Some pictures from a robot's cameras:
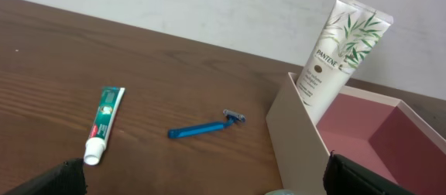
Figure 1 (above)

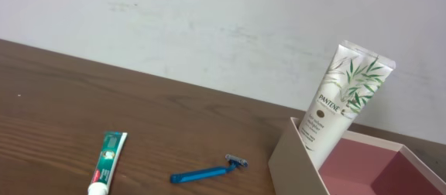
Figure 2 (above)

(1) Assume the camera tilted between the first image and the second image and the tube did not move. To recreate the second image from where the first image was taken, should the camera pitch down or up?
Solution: up
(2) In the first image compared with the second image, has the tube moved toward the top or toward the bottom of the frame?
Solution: toward the top
